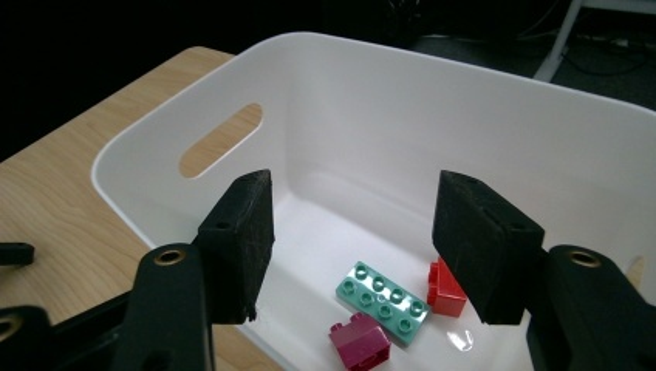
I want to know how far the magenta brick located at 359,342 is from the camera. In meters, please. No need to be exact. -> 0.22 m.
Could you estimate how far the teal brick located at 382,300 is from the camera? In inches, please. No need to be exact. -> 10 in.
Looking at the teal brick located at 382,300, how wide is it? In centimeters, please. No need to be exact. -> 3 cm.
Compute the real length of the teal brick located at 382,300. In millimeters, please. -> 63 mm.
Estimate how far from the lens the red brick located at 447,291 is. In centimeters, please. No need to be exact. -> 23 cm.
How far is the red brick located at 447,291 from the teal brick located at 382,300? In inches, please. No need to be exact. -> 2 in.
